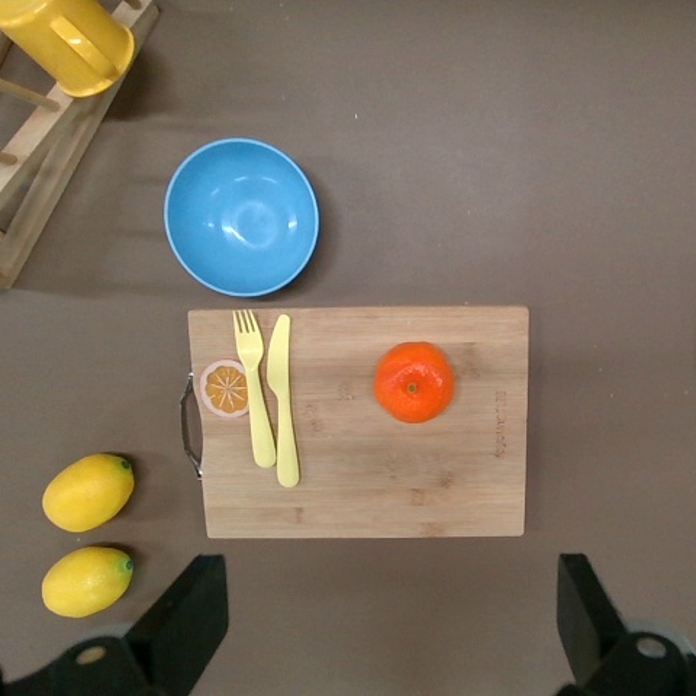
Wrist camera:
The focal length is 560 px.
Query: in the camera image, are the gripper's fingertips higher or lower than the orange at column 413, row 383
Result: Lower.
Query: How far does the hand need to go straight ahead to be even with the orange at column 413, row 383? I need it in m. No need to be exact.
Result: ~0.33 metres.
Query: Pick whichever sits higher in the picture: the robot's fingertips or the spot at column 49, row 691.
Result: The robot's fingertips.
